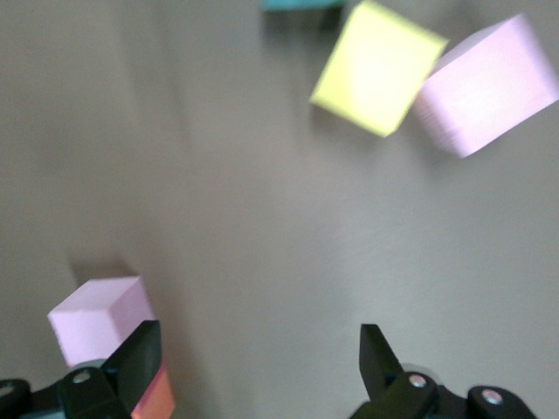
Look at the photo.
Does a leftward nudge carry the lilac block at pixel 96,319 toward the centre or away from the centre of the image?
away from the centre
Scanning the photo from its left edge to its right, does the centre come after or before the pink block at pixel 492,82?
before
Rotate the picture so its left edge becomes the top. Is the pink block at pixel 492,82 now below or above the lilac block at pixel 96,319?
below
